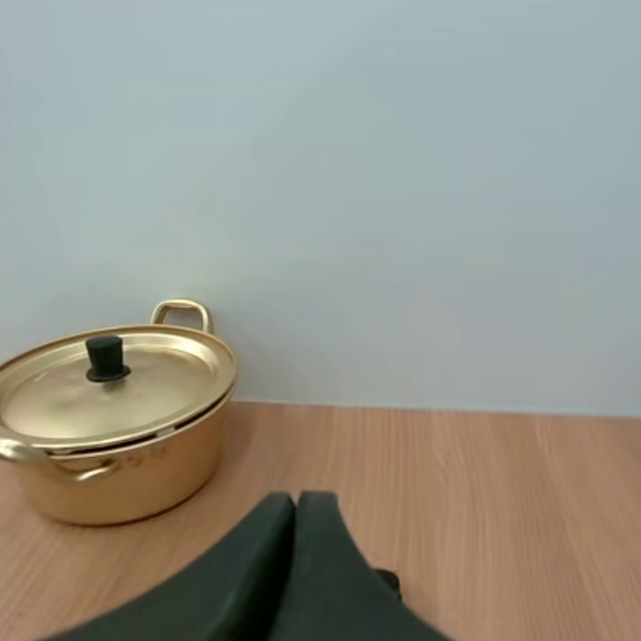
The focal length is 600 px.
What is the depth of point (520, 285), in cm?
45.4
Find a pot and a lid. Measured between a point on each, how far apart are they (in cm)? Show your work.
Pot: at (105, 418), depth ≈ 34.9 cm
Lid: at (108, 386), depth ≈ 38.0 cm
Gap across the image ≈ 2.1 cm
Depth gap = 38.0 − 34.9 = 3.1 cm
Distance = √(gap across the image² + depth gap²) = √(2.1² + 3.1²) = 3.7 cm
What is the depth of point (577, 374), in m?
0.484
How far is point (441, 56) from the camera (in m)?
0.387
